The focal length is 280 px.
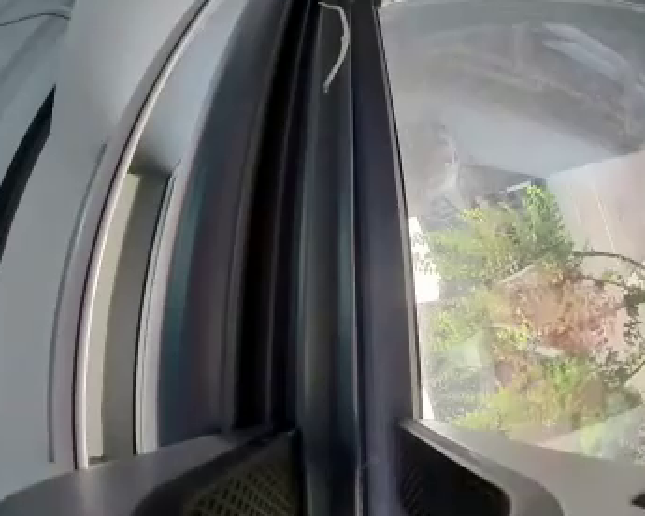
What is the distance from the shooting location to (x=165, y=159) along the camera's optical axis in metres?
0.706

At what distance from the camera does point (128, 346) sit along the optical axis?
2.305 ft

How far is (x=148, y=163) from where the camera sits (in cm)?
71.4

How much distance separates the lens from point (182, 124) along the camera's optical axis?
1.960 feet

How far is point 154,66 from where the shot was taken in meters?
0.220

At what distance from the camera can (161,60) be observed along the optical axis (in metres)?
0.222

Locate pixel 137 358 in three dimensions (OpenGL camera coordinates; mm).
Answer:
(-523, -267, -701)

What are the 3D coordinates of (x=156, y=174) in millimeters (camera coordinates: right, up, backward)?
(-477, 241, -757)

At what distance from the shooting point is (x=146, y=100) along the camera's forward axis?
0.204 m

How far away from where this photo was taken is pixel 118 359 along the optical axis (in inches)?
26.58

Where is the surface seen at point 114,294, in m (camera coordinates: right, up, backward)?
(-0.593, -0.093, -0.722)

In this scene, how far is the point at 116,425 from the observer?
0.575 m
